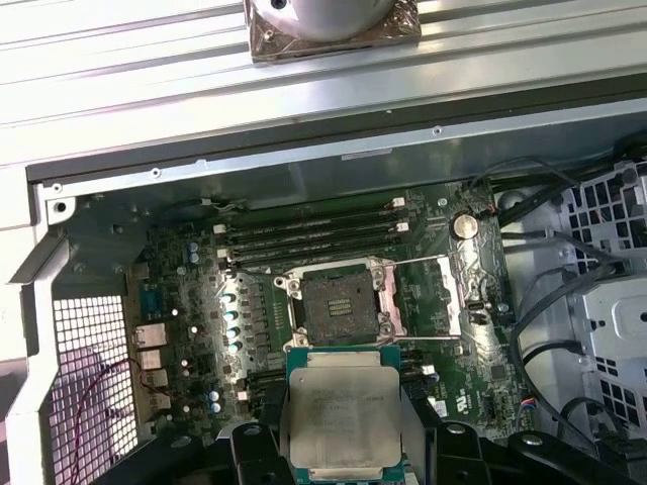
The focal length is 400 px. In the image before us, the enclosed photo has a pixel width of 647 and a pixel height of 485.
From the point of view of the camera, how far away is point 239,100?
0.374 metres

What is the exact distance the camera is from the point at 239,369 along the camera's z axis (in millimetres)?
332

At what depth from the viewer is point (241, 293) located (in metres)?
0.336

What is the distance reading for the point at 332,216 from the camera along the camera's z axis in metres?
0.339

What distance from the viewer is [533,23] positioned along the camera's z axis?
36.2 centimetres

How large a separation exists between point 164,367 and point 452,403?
0.234 metres

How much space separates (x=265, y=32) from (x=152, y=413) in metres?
0.343

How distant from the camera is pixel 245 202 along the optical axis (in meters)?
0.335

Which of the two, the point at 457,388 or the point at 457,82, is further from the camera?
the point at 457,82

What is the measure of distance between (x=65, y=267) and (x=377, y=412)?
17.8 centimetres

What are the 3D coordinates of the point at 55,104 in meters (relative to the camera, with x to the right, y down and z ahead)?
(-0.250, -0.134, 0.373)

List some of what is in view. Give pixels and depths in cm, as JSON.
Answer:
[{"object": "chip", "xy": [344, 414], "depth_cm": 15.6}, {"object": "bare socket", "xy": [338, 306], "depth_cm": 33.1}]

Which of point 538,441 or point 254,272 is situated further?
point 254,272

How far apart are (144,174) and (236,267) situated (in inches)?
5.99

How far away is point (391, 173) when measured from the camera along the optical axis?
29.1 centimetres

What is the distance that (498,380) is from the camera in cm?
32.7

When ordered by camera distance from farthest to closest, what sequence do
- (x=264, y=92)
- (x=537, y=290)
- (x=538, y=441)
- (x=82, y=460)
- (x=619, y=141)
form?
(x=264, y=92)
(x=537, y=290)
(x=619, y=141)
(x=82, y=460)
(x=538, y=441)

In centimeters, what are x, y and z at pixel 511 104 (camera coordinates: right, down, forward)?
(9.2, -6.9, 19.2)
